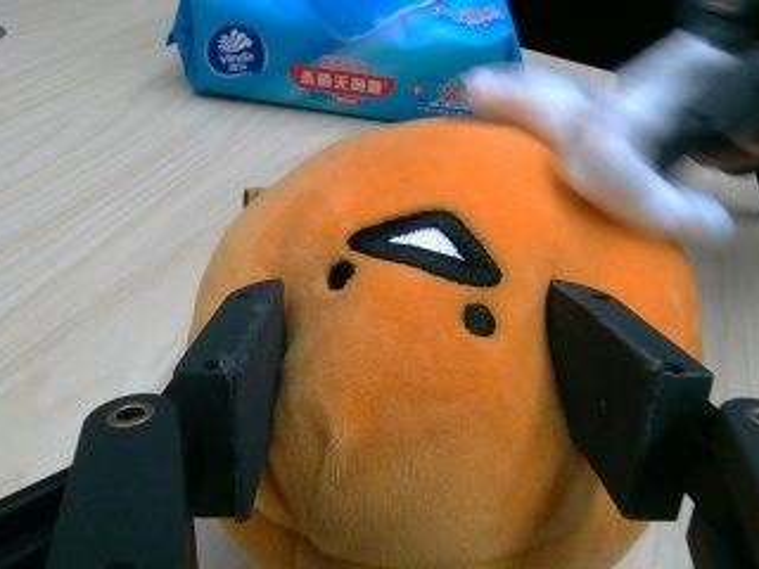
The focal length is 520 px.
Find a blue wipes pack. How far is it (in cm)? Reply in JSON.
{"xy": [368, 58], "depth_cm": 28.8}
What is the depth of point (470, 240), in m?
0.094
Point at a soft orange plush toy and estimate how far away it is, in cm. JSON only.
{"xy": [416, 233], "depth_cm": 9.4}
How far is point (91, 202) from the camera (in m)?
0.236
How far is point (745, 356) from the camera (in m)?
0.213
